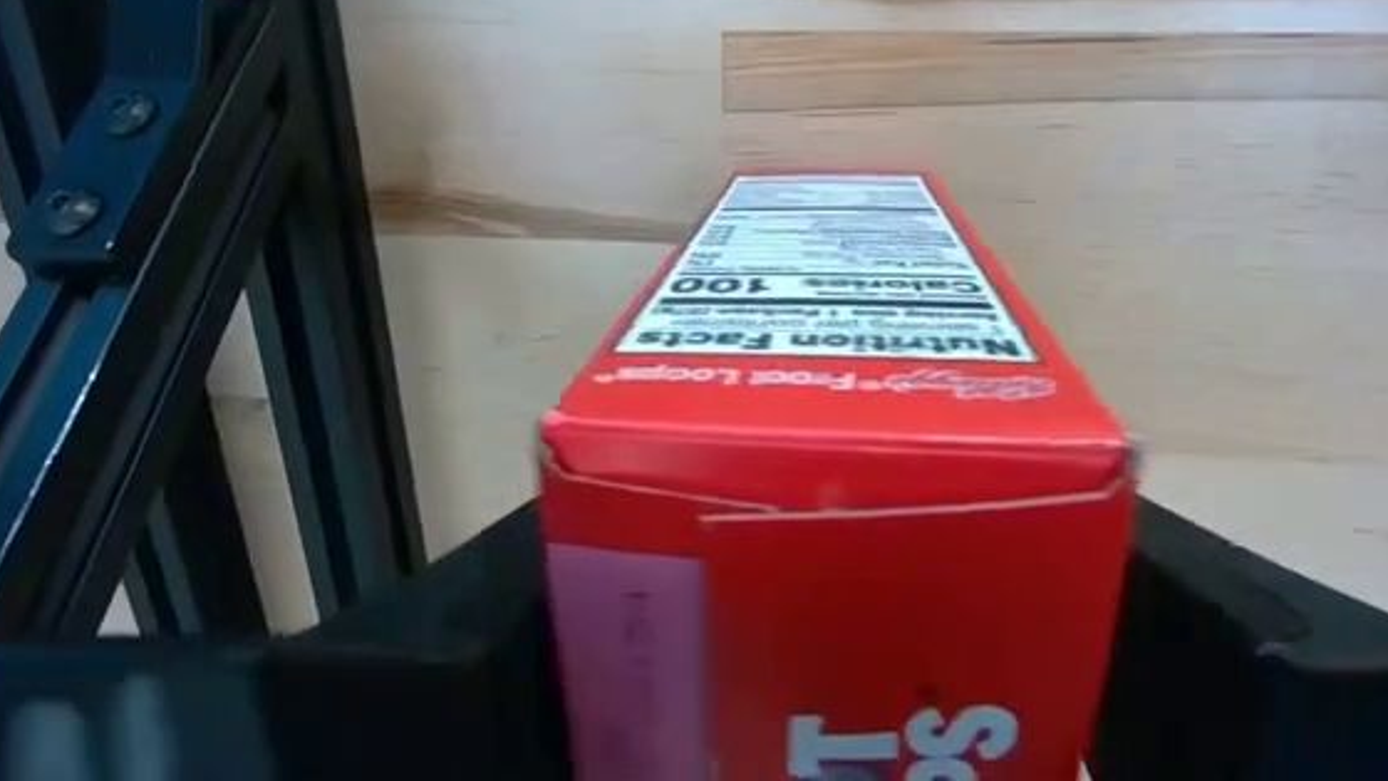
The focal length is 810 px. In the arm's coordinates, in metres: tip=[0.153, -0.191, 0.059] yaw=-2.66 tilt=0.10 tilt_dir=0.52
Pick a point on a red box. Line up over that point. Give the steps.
Red box: pixel (838, 499)
Where the gripper would land: (838, 482)
Error right in the image ≈ 0.000 m
Error up in the image ≈ 0.025 m (as if seen from straight overhead; perspective puts the point's pixel below the landing spot)
Image right, in the arm's axes = (cos(yaw), sin(yaw)) = (cos(-2.66), sin(-2.66)) = (-0.886, -0.463)
Image up, in the arm's axes = (-sin(yaw), cos(yaw)) = (0.463, -0.886)
Move = error right × image right + error up × image up = 0.000 × (-0.886, -0.463) + 0.025 × (0.463, -0.886) = (0.012, -0.022) m
New position = tip + move = (0.153, -0.191) + (0.012, -0.022) = (0.165, -0.213) m
Distance to move = √(0.012² + (-0.022)²) = 0.025 m
Lined up before the move (within 0.02 m)? 0.025 ≥ 0.02, so no
